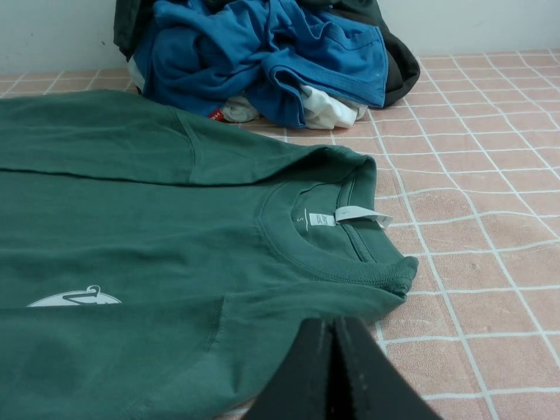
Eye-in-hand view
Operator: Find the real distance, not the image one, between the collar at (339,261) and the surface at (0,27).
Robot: 58.3 centimeters
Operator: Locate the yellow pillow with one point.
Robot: yellow pillow not found
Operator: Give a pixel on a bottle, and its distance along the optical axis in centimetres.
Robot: bottle not visible
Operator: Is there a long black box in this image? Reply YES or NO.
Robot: NO
